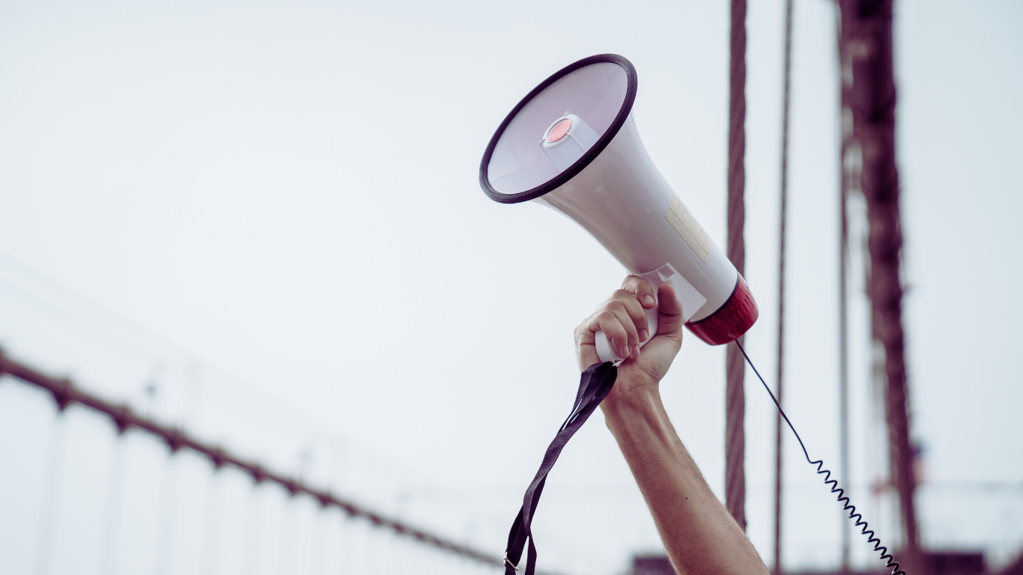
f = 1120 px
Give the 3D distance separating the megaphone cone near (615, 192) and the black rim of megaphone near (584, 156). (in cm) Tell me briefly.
About 5.4 cm.

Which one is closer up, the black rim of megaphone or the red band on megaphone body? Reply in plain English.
The black rim of megaphone, by the look of it.

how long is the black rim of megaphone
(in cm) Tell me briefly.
18.2 cm, roughly.

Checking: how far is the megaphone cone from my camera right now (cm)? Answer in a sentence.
The camera is 108.3 cm from the megaphone cone.

